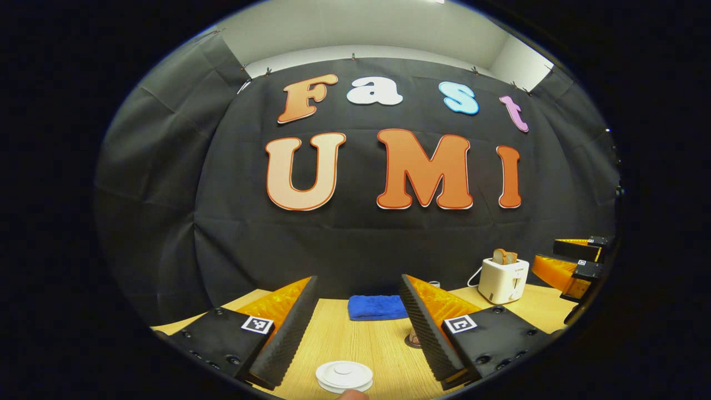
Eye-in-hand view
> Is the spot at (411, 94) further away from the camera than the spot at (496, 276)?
yes
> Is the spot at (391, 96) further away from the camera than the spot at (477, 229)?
yes
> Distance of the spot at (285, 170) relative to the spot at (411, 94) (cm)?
65.2
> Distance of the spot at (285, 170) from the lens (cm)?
61.7
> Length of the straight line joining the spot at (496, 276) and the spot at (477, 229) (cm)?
21.9
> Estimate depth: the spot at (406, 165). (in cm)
57.6
